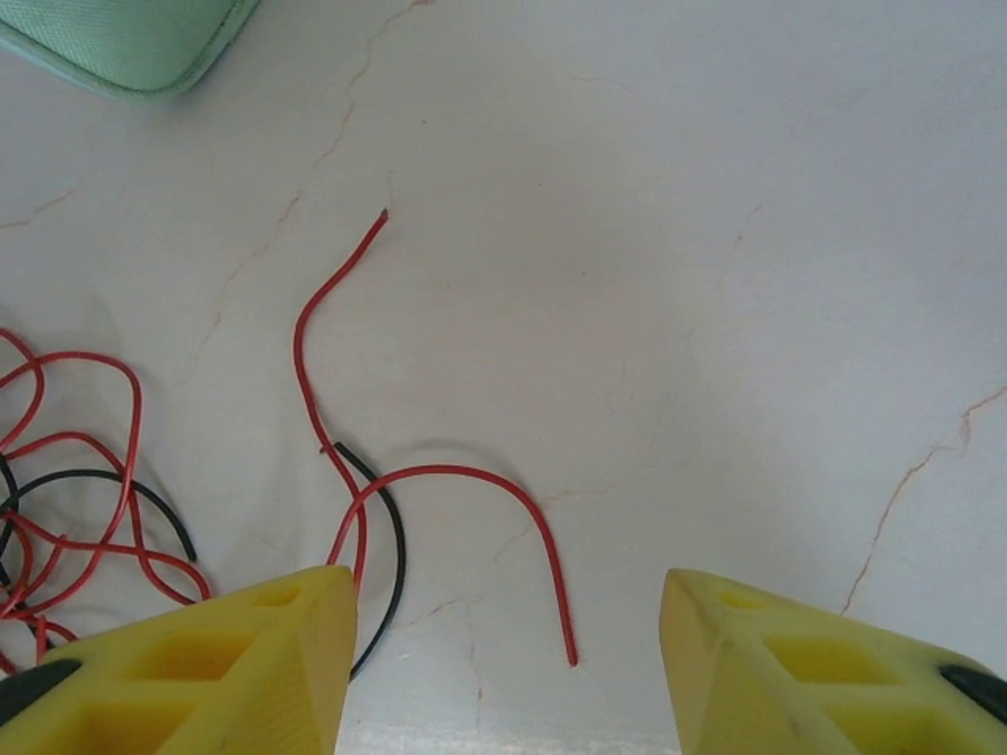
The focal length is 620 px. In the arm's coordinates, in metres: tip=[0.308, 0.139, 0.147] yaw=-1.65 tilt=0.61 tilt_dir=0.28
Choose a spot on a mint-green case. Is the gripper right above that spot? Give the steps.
Mint-green case: pixel (123, 47)
Going straight down, the gripper lands at: (596, 506)
Gap right in the picture ≈ -0.176 m
Gap up in the picture ≈ 0.174 m
Picture right, in the arm's axes = (cos(yaw), sin(yaw)) = (cos(-1.65), sin(-1.65)) = (-0.079, -0.997)
Picture up, in the arm's axes = (-sin(yaw), cos(yaw)) = (0.997, -0.079)
Move = gap right × picture right + gap up × picture up = -0.176 × (-0.079, -0.997) + 0.174 × (0.997, -0.079) = (0.187, 0.162) m
New position = tip + move = (0.308, 0.139) + (0.187, 0.162) = (0.495, 0.301) m
Length of the move = √(0.187² + 0.162²) = 0.247 m
Lined up (within 0.02 m)? 0.247 ≥ 0.02, so no
